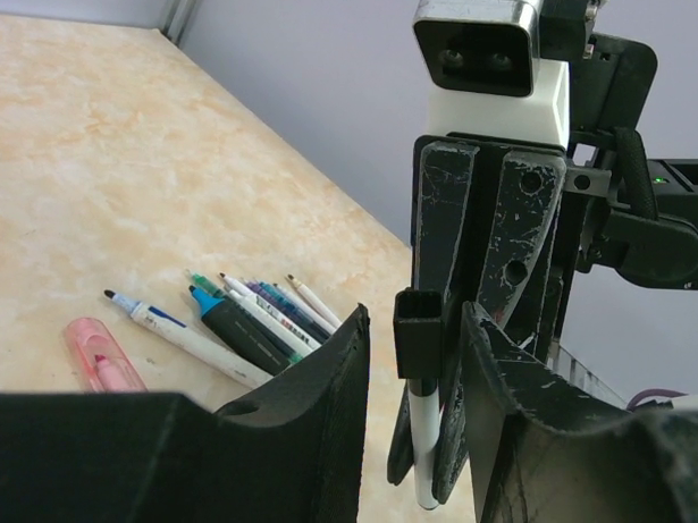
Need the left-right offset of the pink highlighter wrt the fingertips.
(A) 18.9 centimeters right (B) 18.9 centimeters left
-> B
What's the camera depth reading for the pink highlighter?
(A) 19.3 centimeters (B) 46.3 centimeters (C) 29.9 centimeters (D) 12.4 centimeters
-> C
